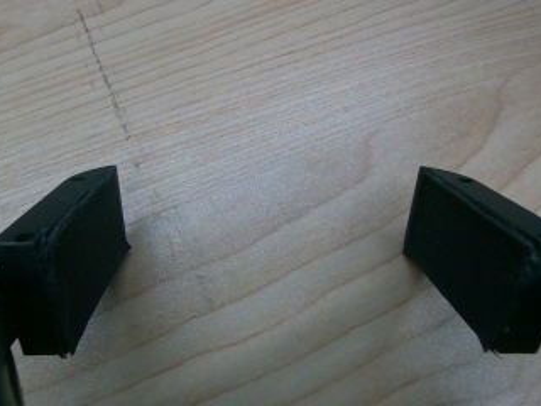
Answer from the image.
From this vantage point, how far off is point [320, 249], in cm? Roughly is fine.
Somewhere near 10 cm.

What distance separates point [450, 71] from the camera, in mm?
Close to 134 mm.

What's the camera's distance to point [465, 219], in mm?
78 mm.

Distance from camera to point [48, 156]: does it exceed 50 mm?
Yes

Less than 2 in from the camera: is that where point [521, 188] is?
No

